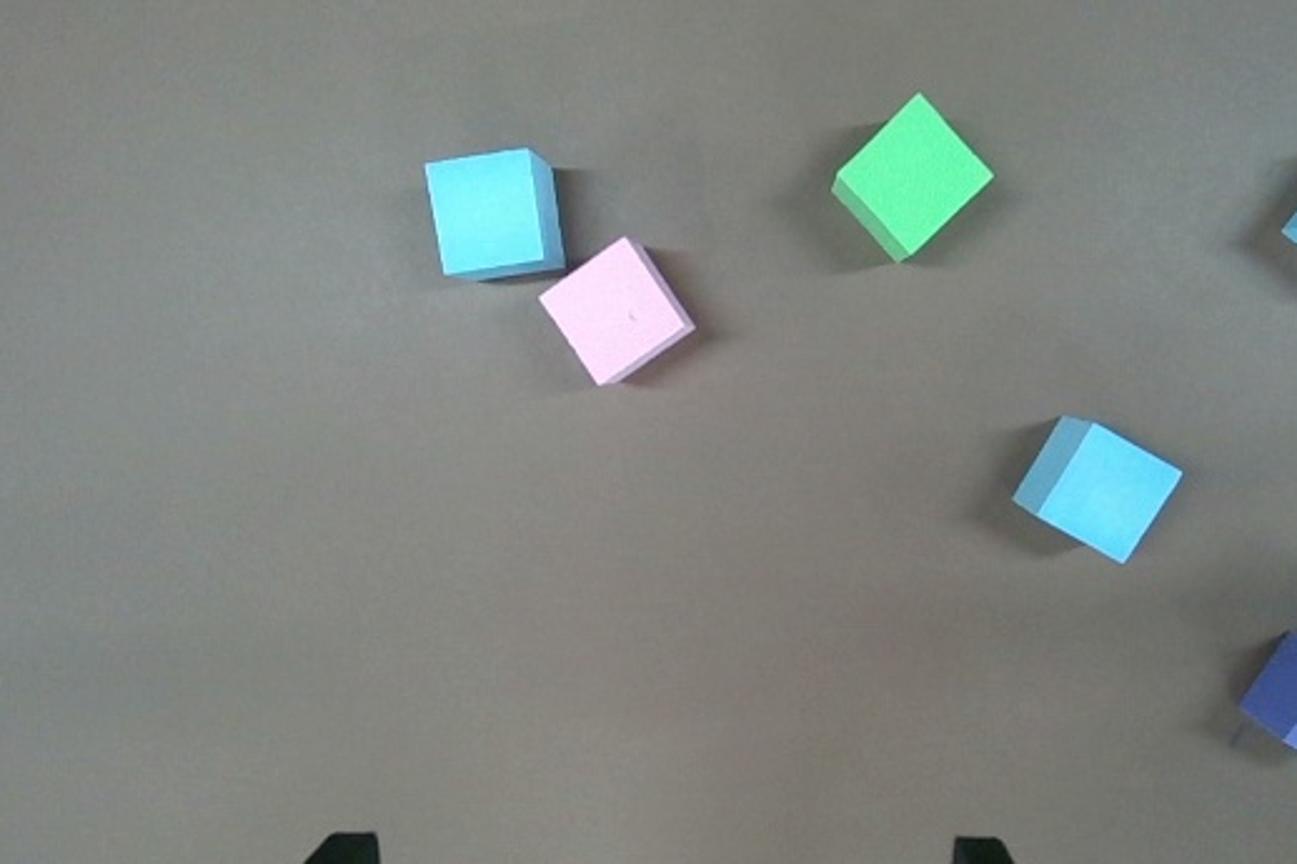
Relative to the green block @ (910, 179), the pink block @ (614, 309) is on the left in the image.
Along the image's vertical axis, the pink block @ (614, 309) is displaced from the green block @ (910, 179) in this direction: down.
